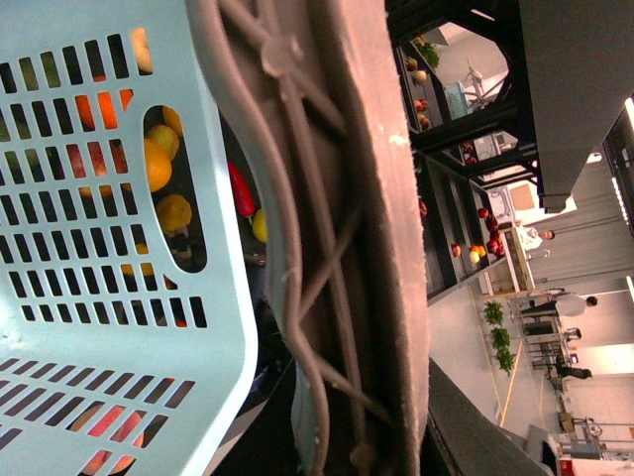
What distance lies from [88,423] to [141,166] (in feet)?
0.516

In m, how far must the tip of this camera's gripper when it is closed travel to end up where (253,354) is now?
0.177

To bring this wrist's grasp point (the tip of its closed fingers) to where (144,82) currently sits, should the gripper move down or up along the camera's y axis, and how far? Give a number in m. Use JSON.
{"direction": "up", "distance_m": 0.113}

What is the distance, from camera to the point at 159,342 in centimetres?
27.7

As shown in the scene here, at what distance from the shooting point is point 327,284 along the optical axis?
70mm

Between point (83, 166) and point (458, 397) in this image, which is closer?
point (458, 397)

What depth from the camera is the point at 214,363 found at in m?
0.260

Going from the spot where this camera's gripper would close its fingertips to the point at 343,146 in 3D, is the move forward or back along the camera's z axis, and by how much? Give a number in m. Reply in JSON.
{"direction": "back", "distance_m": 0.034}

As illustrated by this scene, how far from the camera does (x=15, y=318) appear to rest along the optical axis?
0.287 m

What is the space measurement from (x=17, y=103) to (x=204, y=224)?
140 mm

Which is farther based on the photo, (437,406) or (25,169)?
(25,169)

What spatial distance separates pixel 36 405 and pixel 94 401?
0.035 meters

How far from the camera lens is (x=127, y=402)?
9.48 inches

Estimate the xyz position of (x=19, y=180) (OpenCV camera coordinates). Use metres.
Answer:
(-0.201, -0.041, 0.265)

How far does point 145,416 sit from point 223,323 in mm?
70

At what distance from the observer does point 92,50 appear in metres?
0.233

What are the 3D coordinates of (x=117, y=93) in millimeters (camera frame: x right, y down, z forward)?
(-119, -89, 235)

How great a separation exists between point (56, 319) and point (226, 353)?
0.136 meters

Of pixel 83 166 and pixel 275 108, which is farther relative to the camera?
pixel 83 166

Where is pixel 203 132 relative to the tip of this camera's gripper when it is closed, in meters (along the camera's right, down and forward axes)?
(-0.072, -0.083, 0.121)

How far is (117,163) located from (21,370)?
0.513ft

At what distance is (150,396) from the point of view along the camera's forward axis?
9.63 inches

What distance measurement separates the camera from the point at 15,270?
0.276 m

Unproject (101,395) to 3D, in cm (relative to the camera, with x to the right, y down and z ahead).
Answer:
(-13.5, 9.6, 24.6)

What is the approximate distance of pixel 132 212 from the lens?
10.53 inches
